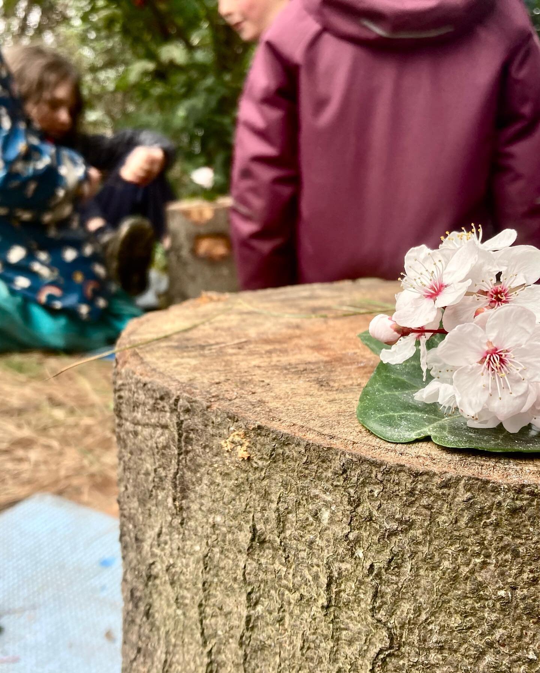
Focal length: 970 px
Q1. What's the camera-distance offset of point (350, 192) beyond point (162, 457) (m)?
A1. 0.179 meters.

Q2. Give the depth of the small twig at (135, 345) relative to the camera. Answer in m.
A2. 0.469 meters.

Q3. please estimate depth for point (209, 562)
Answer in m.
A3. 0.428 meters.

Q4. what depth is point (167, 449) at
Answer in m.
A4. 0.434 meters.

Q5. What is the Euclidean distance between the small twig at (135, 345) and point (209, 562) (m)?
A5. 0.111 meters.

